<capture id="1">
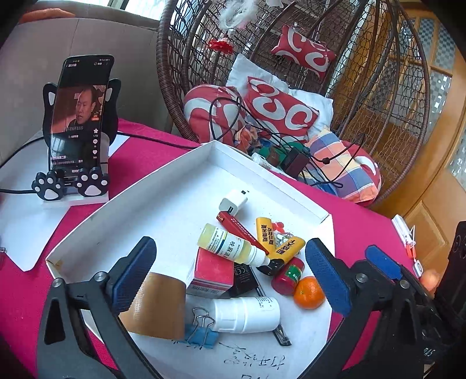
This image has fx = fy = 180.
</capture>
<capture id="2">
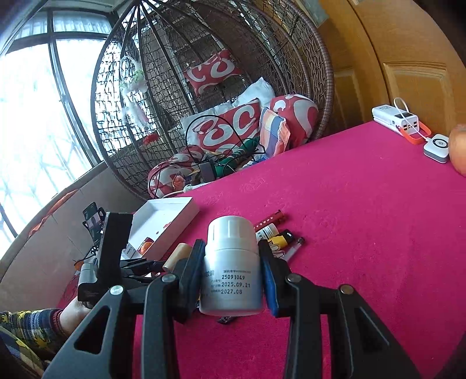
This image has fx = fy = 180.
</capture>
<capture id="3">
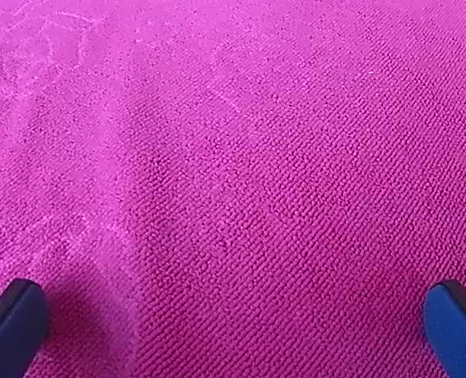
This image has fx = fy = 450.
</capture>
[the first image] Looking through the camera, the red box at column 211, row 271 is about 5.1 inches away.
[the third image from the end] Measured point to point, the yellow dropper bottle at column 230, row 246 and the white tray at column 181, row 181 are 6.0 inches apart.
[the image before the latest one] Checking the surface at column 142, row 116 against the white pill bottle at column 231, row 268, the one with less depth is the white pill bottle at column 231, row 268.
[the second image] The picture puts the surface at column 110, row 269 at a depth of 5.9 inches.
